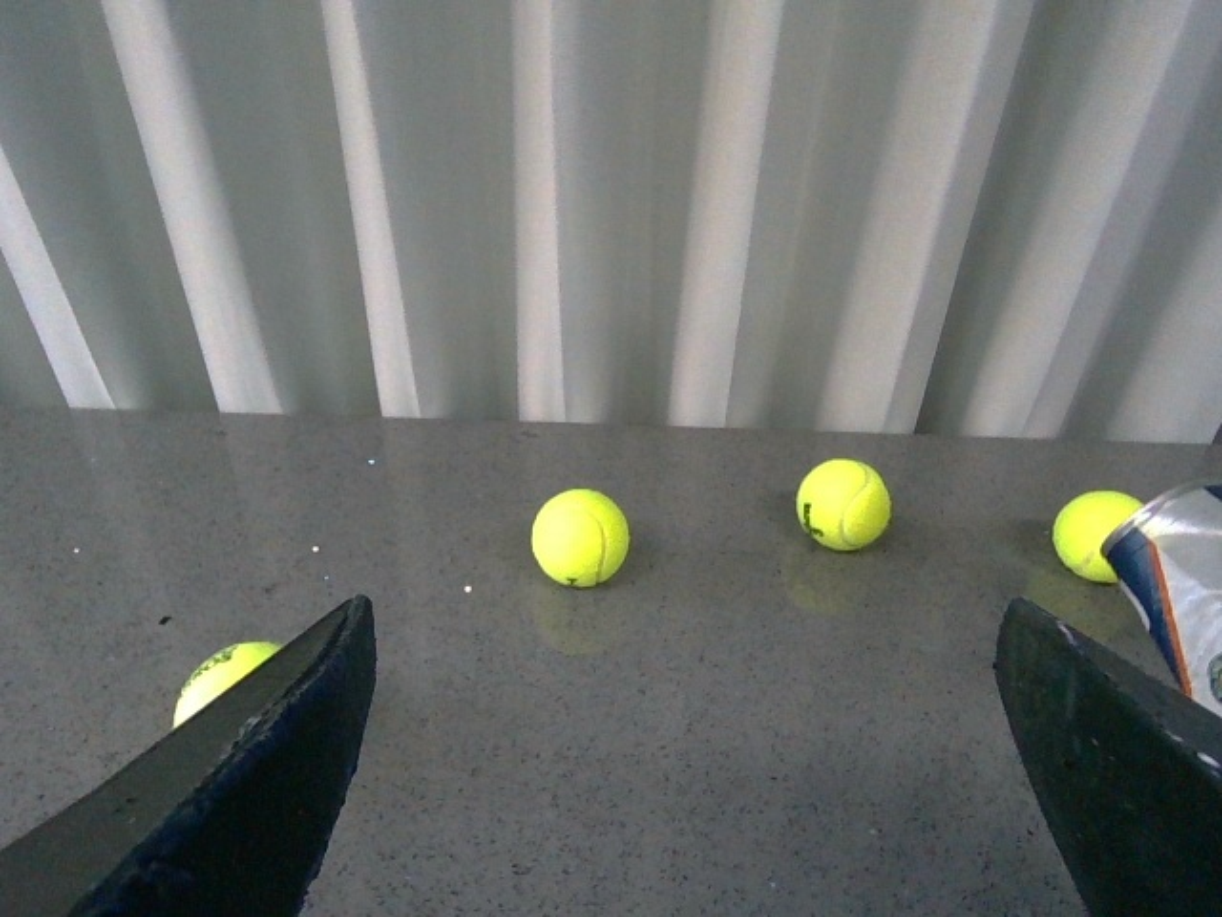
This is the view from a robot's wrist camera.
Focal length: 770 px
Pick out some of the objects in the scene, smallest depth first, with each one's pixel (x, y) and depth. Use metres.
- yellow tennis ball: [230, 665], 0.379 m
- yellow tennis ball: [579, 537], 0.503 m
- yellow tennis ball: [1079, 532], 0.546 m
- yellow tennis ball: [844, 505], 0.554 m

